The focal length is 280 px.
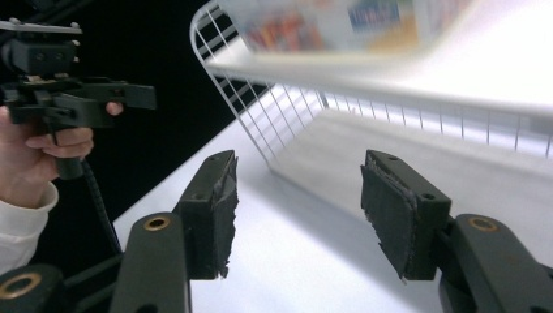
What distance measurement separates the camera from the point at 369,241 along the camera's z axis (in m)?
0.32

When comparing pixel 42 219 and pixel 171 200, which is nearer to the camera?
pixel 42 219

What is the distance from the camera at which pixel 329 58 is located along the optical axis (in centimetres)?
21.2

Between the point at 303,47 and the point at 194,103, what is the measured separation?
3.092ft

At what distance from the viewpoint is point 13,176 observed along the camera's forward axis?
0.32 m

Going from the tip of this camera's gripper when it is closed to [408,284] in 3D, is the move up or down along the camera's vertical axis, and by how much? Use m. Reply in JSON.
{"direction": "down", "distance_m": 0.116}

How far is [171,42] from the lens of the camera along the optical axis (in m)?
1.00

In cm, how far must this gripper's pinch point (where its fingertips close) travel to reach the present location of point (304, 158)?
32.7

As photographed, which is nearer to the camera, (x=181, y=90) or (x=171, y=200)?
(x=171, y=200)

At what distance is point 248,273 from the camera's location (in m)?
0.35

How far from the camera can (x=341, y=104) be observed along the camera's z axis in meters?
0.50

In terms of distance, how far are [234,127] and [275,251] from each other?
1.128ft

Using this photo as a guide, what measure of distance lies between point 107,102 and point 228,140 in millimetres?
309

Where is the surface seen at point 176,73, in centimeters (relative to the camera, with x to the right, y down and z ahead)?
(-36.2, -30.1, 103.1)

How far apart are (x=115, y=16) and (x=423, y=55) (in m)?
1.01

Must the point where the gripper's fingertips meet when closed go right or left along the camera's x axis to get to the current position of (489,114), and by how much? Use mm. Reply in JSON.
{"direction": "right", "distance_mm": 85}

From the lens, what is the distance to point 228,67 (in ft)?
1.01

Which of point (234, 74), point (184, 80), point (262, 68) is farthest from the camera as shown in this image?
point (184, 80)

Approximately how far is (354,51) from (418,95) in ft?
0.21

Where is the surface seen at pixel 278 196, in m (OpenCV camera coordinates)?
(0.004, 0.060, 0.425)

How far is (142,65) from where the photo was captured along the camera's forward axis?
3.155 feet

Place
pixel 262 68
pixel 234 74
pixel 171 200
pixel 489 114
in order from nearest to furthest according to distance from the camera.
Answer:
pixel 489 114 < pixel 262 68 < pixel 234 74 < pixel 171 200

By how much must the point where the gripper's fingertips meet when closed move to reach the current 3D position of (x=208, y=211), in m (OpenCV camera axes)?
(-0.026, 0.008, -0.041)

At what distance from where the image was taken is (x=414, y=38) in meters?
0.16

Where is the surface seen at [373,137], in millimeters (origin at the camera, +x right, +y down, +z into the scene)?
(138, -26, 402)

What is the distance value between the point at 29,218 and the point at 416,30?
1.487 feet
